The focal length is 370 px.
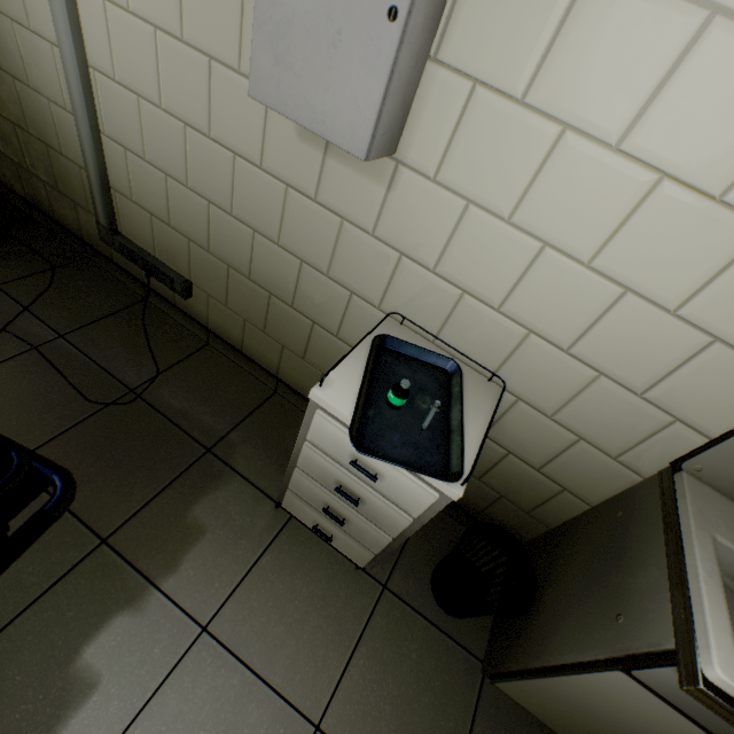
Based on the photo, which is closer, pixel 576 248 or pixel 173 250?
pixel 576 248

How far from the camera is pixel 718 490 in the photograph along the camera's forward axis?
1.15 metres

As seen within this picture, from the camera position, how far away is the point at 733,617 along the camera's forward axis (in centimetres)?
97

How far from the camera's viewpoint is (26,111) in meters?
1.86

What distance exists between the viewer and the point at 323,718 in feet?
4.09

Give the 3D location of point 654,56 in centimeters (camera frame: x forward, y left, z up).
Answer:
(76, -59, 64)

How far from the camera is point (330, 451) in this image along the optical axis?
3.79 ft

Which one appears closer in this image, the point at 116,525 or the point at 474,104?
the point at 474,104

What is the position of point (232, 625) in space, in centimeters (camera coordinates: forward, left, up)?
(133, 49, -94)

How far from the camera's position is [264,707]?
1.22 metres

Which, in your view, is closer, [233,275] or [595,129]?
[595,129]

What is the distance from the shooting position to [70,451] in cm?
155

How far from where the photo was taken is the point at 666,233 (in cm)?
90

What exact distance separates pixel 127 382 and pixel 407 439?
1.54 metres

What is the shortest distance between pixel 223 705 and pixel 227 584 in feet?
1.15

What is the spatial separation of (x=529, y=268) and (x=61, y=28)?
6.46ft

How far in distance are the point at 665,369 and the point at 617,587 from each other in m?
0.66

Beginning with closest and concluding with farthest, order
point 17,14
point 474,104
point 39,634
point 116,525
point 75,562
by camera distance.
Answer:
point 474,104 < point 39,634 < point 75,562 < point 116,525 < point 17,14

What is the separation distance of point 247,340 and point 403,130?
1.30 meters

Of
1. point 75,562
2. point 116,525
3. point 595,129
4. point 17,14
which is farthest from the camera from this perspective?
point 17,14

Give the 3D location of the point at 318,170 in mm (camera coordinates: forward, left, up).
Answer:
(1254, 167, 672)

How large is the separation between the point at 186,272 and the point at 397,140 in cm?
135

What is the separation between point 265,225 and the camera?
1.49 metres
